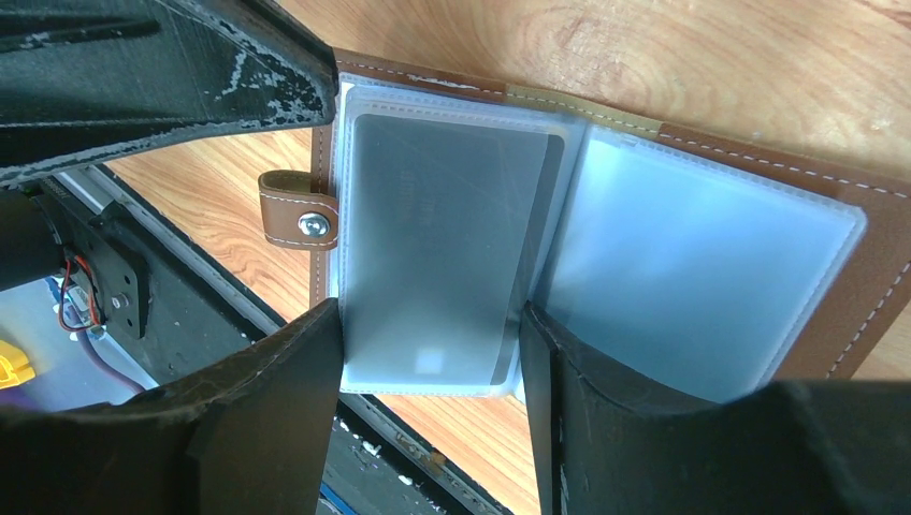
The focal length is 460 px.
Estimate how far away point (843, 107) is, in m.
0.097
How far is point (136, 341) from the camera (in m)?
0.333
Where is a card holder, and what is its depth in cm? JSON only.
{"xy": [514, 204], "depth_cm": 12.6}
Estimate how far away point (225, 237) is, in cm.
23.6
